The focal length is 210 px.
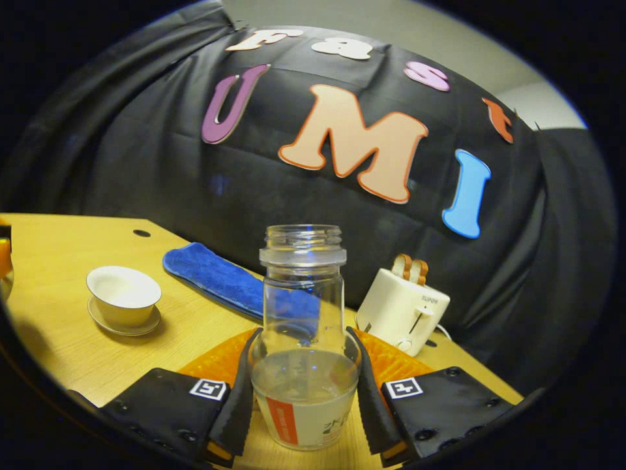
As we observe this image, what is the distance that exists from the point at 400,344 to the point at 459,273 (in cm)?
37.7

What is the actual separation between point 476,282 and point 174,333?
0.80m

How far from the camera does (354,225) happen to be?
0.54 m

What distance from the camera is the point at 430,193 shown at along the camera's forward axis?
51.5cm

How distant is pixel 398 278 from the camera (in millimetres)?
377

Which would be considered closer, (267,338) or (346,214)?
(267,338)

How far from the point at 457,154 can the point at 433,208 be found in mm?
238

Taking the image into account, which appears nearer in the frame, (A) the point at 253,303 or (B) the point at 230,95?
(A) the point at 253,303

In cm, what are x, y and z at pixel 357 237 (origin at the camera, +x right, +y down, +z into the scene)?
(11.6, 0.7, 53.8)

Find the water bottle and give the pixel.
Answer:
(302,391)

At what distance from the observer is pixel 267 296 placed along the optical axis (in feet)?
0.30

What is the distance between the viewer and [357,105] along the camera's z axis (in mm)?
499

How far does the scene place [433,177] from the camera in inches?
20.10

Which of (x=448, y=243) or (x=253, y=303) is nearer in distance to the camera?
(x=253, y=303)

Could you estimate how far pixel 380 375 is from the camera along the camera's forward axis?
0.08 meters

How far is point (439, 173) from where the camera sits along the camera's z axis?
1.667ft

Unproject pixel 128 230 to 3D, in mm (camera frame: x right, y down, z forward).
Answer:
(-552, -20, 444)

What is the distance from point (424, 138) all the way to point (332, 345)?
655 mm
